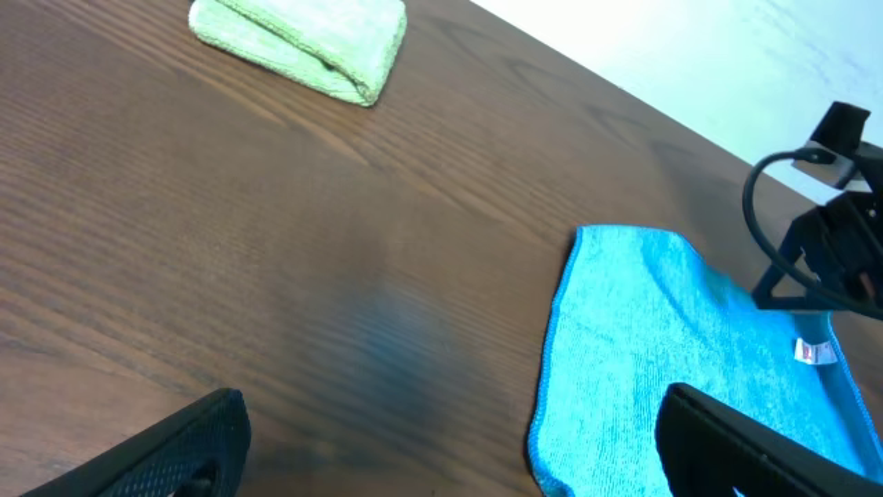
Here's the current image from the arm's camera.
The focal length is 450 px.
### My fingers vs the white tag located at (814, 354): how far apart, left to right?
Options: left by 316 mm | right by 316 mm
right by 316 mm

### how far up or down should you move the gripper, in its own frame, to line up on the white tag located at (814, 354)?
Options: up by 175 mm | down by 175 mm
down by 175 mm

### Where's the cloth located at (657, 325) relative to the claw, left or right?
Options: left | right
right

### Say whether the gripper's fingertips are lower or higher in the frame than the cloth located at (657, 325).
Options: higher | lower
lower

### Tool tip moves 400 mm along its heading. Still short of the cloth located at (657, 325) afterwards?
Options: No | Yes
No

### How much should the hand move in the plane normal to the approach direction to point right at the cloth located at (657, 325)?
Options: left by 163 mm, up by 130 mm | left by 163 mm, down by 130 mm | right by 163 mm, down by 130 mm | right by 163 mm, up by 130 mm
right by 163 mm, down by 130 mm

